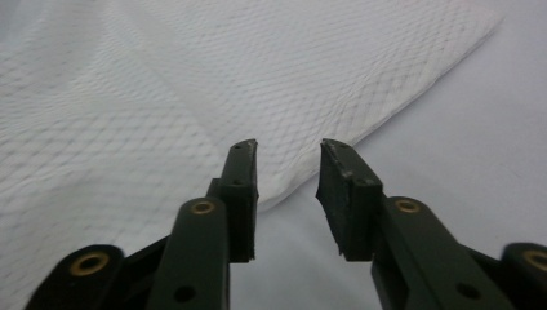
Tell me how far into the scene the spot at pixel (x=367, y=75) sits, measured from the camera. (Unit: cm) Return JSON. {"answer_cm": 17.7}
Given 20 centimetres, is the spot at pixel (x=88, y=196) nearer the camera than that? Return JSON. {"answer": true}
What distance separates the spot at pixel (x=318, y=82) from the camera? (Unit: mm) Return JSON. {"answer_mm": 185}
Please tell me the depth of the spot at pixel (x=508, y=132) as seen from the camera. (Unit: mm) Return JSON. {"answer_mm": 145}
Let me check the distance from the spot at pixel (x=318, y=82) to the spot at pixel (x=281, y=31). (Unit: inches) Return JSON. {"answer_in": 2.3}
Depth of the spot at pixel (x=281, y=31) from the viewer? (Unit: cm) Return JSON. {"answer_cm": 21.3}
